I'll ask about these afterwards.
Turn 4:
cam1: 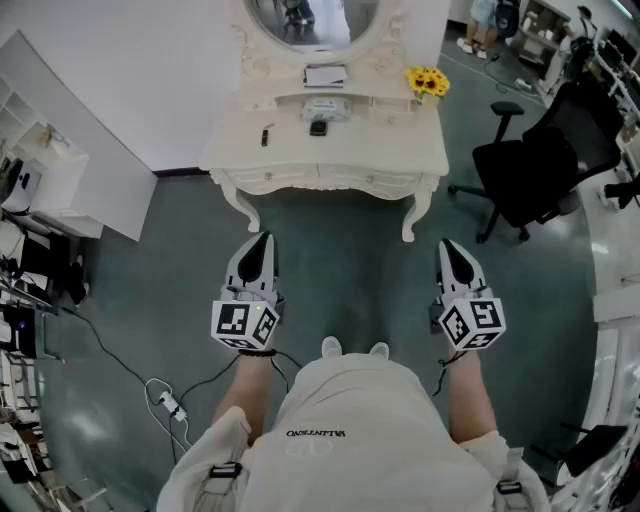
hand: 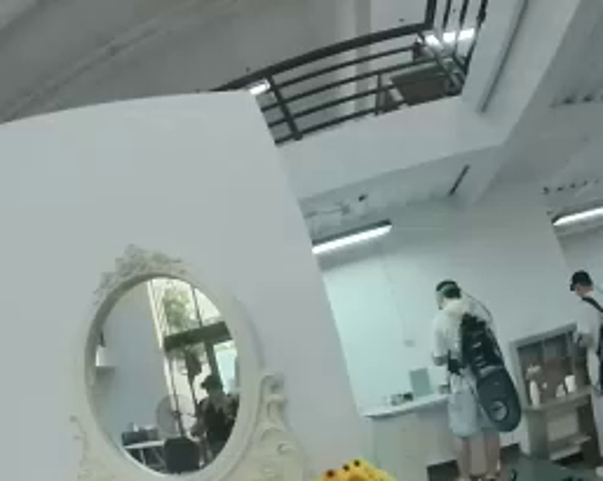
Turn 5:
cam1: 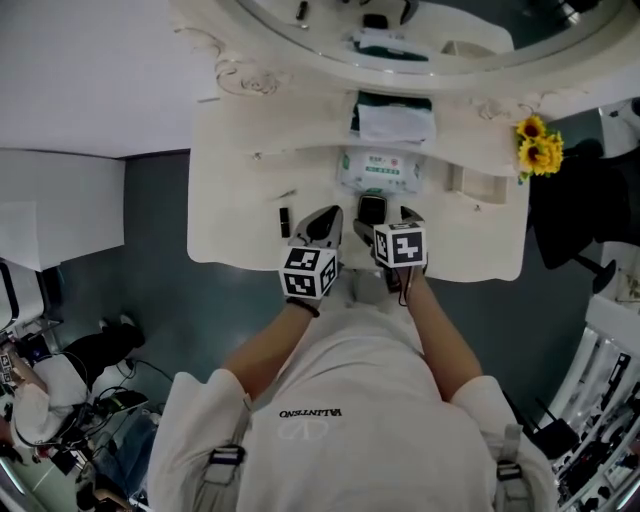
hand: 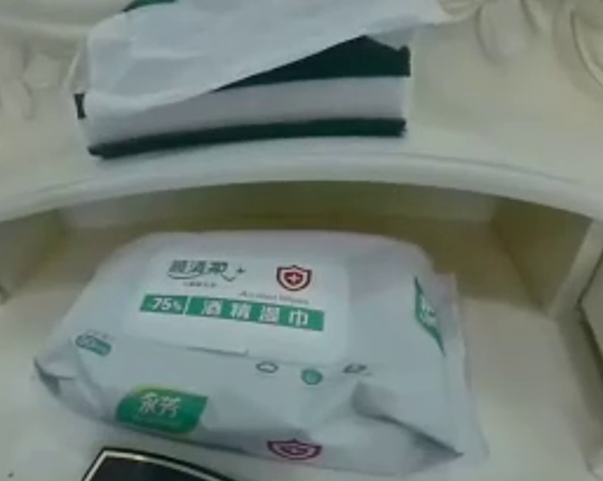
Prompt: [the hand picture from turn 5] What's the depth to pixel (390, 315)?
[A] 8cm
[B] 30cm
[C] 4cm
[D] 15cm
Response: [D] 15cm

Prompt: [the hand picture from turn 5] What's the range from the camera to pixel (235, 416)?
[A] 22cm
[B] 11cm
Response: [B] 11cm

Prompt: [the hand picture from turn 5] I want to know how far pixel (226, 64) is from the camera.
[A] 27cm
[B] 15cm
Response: [B] 15cm

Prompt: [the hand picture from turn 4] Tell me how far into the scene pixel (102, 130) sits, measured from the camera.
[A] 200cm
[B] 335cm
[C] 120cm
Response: [C] 120cm

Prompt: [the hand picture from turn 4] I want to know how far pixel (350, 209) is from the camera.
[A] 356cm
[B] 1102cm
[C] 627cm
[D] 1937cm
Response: [A] 356cm

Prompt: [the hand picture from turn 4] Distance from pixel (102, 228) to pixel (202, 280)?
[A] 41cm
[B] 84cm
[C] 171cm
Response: [A] 41cm

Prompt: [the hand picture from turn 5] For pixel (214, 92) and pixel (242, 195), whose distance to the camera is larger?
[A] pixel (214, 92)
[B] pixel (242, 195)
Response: [B] pixel (242, 195)

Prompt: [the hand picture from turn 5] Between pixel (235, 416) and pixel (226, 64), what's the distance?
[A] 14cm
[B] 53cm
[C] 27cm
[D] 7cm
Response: [A] 14cm

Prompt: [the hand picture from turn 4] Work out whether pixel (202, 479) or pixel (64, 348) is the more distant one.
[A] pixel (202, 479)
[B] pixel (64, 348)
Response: [B] pixel (64, 348)

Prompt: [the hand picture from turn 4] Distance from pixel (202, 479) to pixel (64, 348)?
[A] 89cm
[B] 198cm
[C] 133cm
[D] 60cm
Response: [D] 60cm

